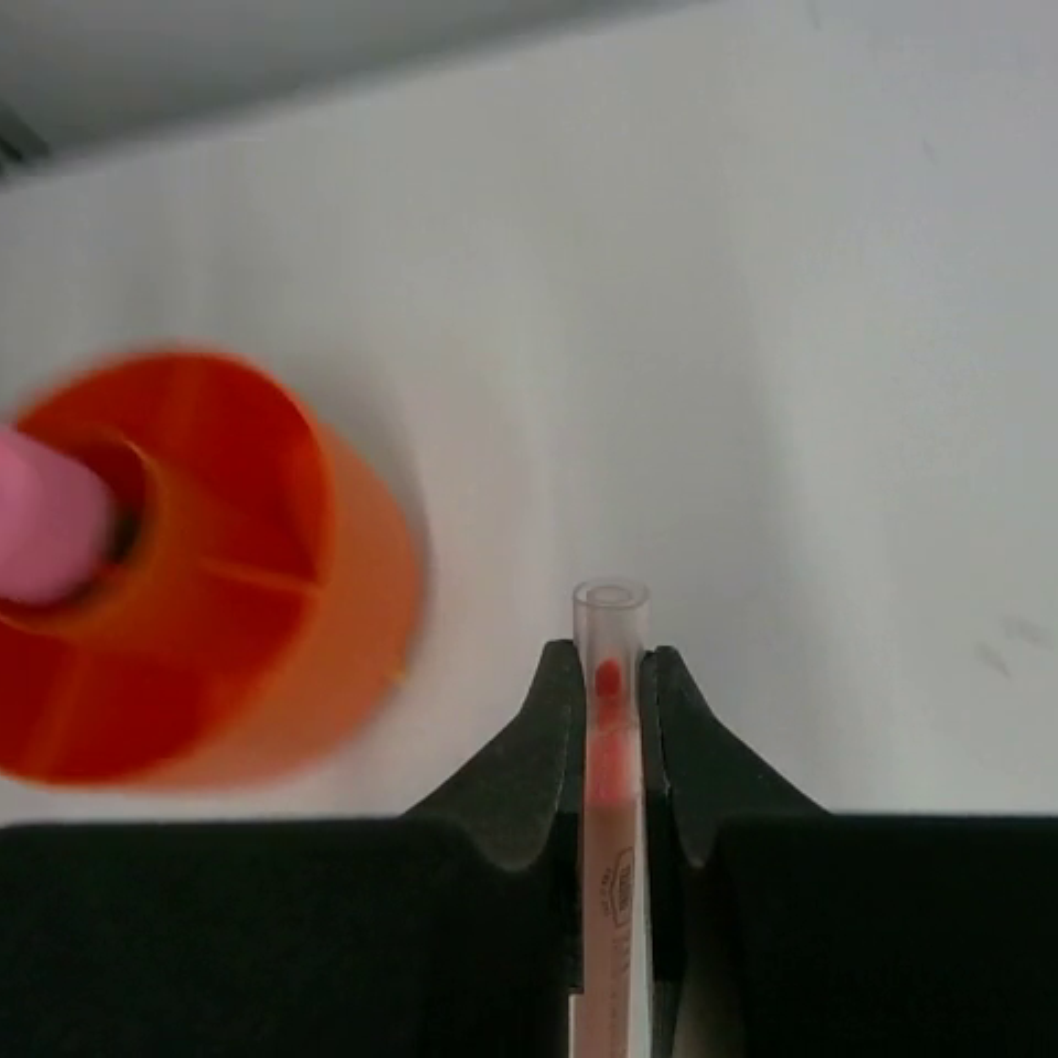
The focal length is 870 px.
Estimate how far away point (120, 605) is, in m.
0.250
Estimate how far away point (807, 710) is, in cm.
32.4
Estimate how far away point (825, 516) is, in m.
0.347
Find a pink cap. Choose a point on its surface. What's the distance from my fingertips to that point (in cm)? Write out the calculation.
Where the fingertips would meet: at (616, 666), depth: about 14.9 cm
Pink cap: at (12, 516), depth: about 22.0 cm
Forward = object depth - fingertip depth = 22.0 - 14.9 = 7.1 cm
Right of the fingertips: about -15.6 cm
Down from the fingertips: about -2.7 cm
Distance = sqrt(forward^2 + right^2 + down^2) = sqrt(7.1^2 + (-15.6)^2 + (-2.7)^2) = 17.4 cm
